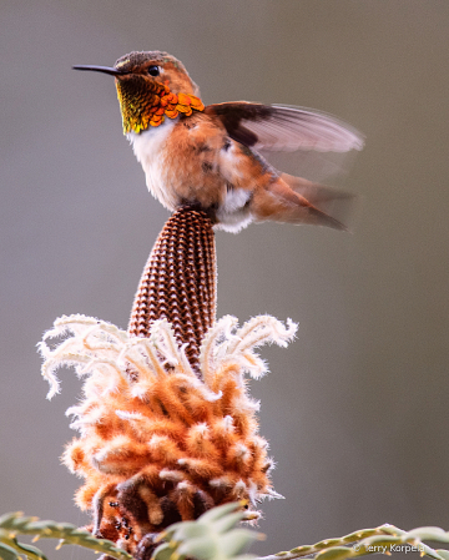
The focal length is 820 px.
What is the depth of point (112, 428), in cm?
20.2
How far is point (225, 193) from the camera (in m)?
0.240
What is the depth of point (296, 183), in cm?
25.5
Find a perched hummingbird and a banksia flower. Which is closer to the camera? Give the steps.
Perched hummingbird: at (223, 146), depth: about 24.2 cm
Banksia flower: at (165, 398), depth: about 20.2 cm
Depths: 20.2 < 24.2
Closer to the camera: banksia flower
